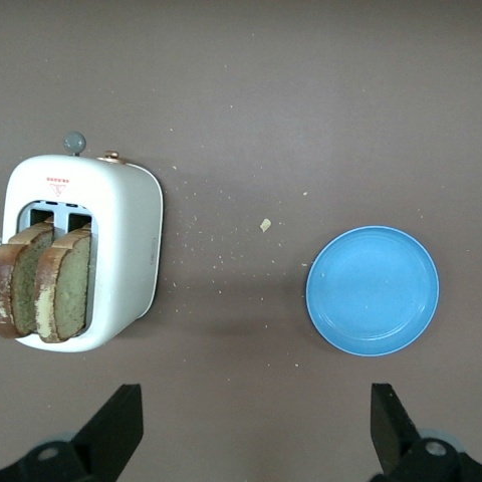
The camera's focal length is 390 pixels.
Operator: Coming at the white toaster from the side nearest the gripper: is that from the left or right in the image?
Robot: right
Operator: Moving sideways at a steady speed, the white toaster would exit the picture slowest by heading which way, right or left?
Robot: right
